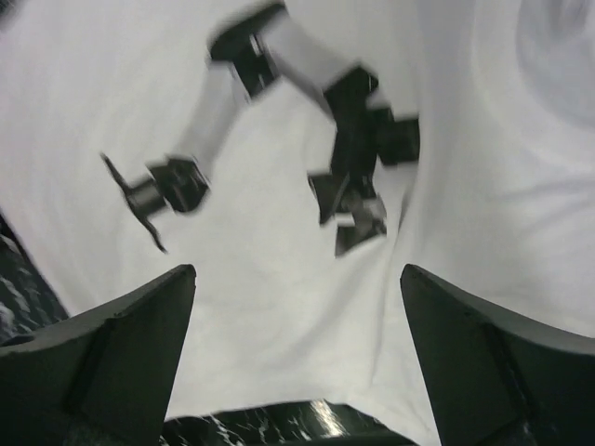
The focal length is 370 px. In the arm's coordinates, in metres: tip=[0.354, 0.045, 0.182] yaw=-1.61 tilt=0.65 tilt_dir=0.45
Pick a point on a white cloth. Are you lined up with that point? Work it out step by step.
White cloth: pixel (292, 322)
Spot straight below the gripper: (366, 194)
Error right in the picture ≈ -0.070 m
Error up in the picture ≈ -0.137 m
Picture right, in the arm's axes = (cos(yaw), sin(yaw)) = (cos(-1.61), sin(-1.61)) = (-0.039, -0.999)
Picture up, in the arm's axes = (-sin(yaw), cos(yaw)) = (0.999, -0.039)
Move = error right · picture right + error up · picture up = -0.070 · (-0.039, -0.999) + (-0.137) · (0.999, -0.039) = (-0.134, 0.075) m
Target = tip + move = (0.354, 0.045) + (-0.134, 0.075) = (0.220, 0.120) m
Distance to move = √((-0.134)² + 0.075²) = 0.154 m
Lined up (within 0.02 m)? 0.154 ≥ 0.02, so no
